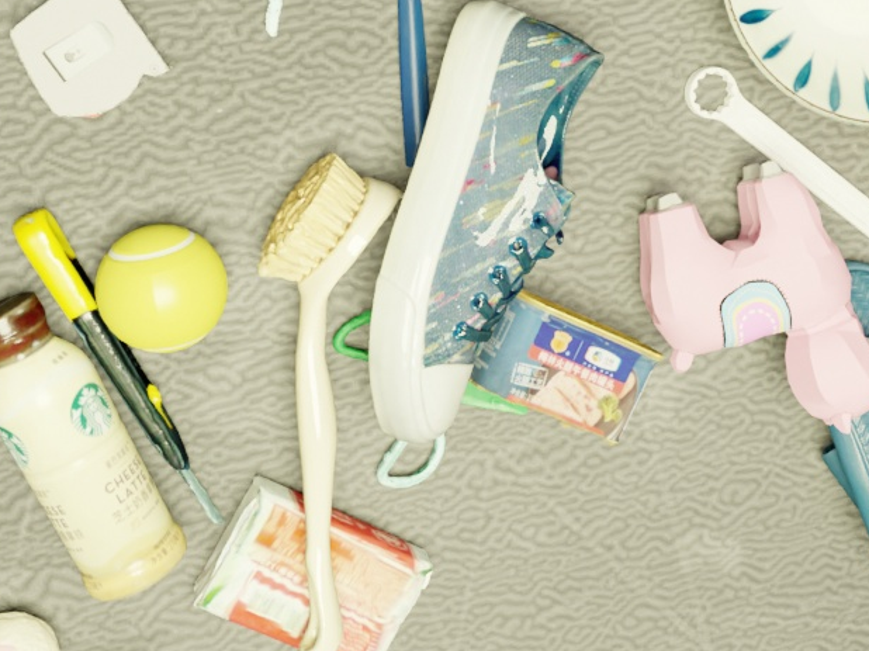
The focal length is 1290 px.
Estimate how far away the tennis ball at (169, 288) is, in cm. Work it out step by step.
Opposite edges: (94, 288), (228, 288)
Actual size across the view ~ 6.8 cm
Size in the image = 228 - 94 = 134 px
Distance from the camera = focal length * actual size / size in the image = 1290 * 6.8 / 134 = 65.5 cm
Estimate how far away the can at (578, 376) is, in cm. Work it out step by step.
Opposite edges: (483, 343), (632, 410)
Actual size across the view ~ 9.2 cm
Size in the image = sqrt((632 - 483)**2 + (410 - 343)**2) = 163 px
Distance from the camera = focal length * actual size / size in the image = 1290 * 9.2 / 163 = 72.8 cm
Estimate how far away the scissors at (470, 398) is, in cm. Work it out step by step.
Opposite edges: (339, 326), (436, 470)
Actual size across the view ~ 9.9 cm
Size in the image = sqrt((436 - 339)**2 + (470 - 326)**2) = 174 px
Distance from the camera = focal length * actual size / size in the image = 1290 * 9.9 / 174 = 73.4 cm
